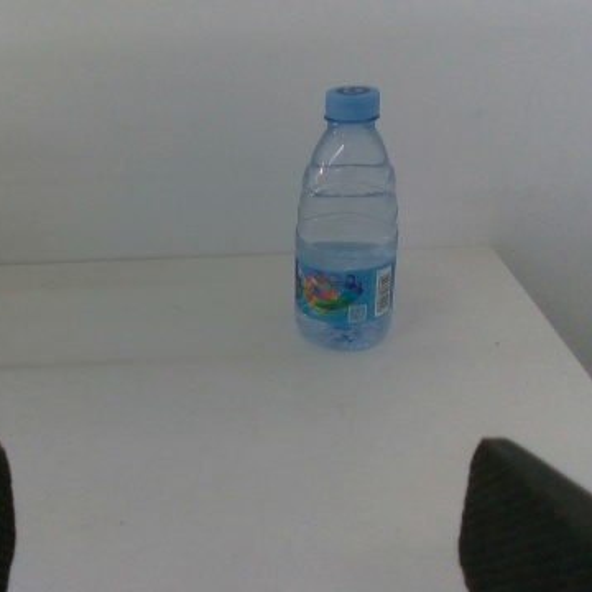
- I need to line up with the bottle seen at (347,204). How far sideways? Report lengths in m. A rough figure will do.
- right: 0.08 m
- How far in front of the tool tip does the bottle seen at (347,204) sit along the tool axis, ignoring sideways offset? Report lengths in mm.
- 351 mm
